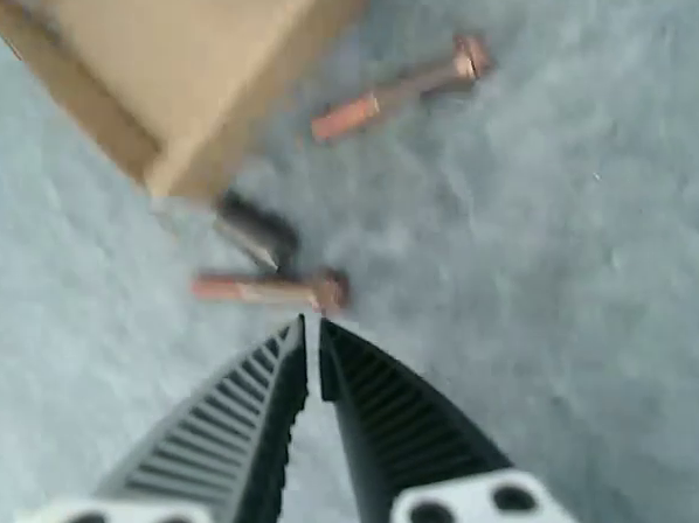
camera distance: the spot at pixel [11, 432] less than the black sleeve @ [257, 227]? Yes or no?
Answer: No.
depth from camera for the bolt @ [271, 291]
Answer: Approximately 206 mm.
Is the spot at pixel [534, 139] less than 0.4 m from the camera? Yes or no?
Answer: Yes.
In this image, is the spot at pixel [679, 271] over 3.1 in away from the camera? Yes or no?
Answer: Yes.
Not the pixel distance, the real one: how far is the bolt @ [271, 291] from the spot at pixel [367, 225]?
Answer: They're about 45 mm apart.
